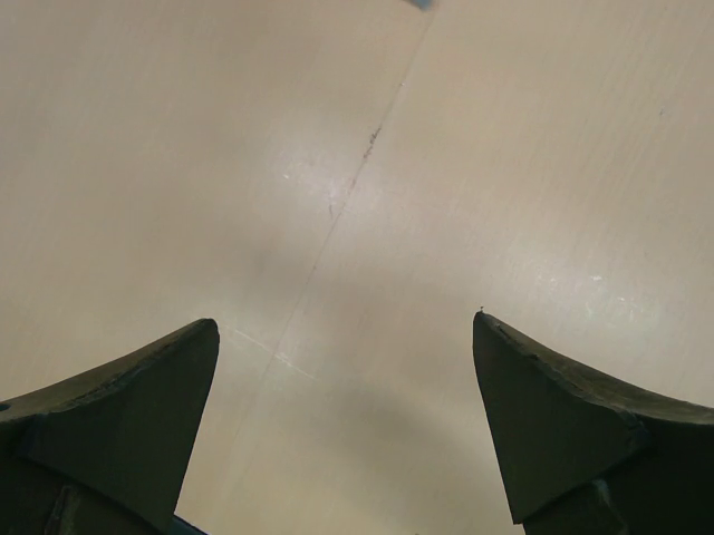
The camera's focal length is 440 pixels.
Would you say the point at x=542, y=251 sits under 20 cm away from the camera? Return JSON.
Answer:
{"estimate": false}
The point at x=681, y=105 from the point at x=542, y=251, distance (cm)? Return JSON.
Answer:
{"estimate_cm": 10.8}
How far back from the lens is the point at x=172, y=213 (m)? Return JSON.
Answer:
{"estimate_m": 0.272}
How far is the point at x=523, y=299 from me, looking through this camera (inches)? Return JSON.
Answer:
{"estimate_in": 9.6}
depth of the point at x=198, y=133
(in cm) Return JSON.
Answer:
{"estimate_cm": 27.2}
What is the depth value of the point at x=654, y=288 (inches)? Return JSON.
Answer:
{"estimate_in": 9.3}
